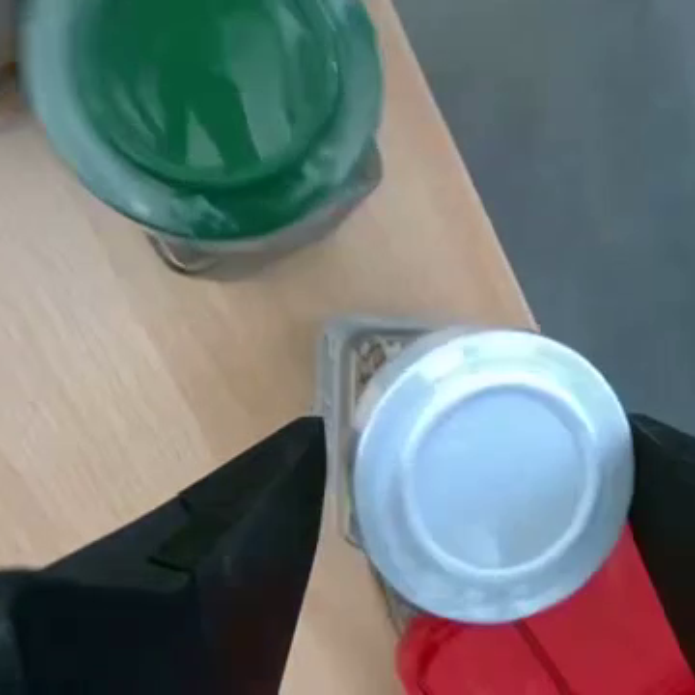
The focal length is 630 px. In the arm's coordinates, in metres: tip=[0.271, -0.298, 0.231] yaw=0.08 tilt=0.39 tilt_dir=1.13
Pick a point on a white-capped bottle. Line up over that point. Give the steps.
White-capped bottle: at (489, 473)
Where the gripper would land: (476, 448)
Offset right in the picture ≈ -0.002 m
Offset up in the picture ≈ -0.001 m
Picture right, in the arm's axes = (cos(yaw), sin(yaw)) = (cos(0.08), sin(0.08)) = (0.997, 0.080)
Picture up, in the arm's axes = (-sin(yaw), cos(yaw)) = (-0.080, 0.997)
Move = offset right * picture right + offset up * picture up = -0.002 * (0.997, 0.080) + (-0.001) * (-0.080, 0.997) = (-0.002, -0.001) m
New position = tip + move = (0.271, -0.298) + (-0.002, -0.001) = (0.269, -0.299) m
Distance to move = sqrt((-0.002)^2 + (-0.001)^2) = 0.002 m
Lined up before moving (within 0.02 m)? 0.002 < 0.02, so yes
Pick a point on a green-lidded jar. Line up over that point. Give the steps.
Green-lidded jar: at (203, 107)
Where the gripper would land: (476, 448)
Offset right in the picture ≈ -0.042 m
Offset up in the picture ≈ 0.050 m
Picture right, in the arm's axes = (cos(yaw), sin(yaw)) = (cos(0.08), sin(0.08)) = (0.997, 0.080)
Picture up, in the arm's axes = (-sin(yaw), cos(yaw)) = (-0.080, 0.997)
Move = offset right * picture right + offset up * picture up = -0.042 * (0.997, 0.080) + 0.050 * (-0.080, 0.997) = (-0.046, 0.046) m
New position = tip + move = (0.271, -0.298) + (-0.046, 0.046) = (0.225, -0.252) m
Distance to move = sqrt((-0.046)^2 + 0.046^2) = 0.065 m
Lined up before moving (within 0.02 m)? 0.065 >= 0.02, so no
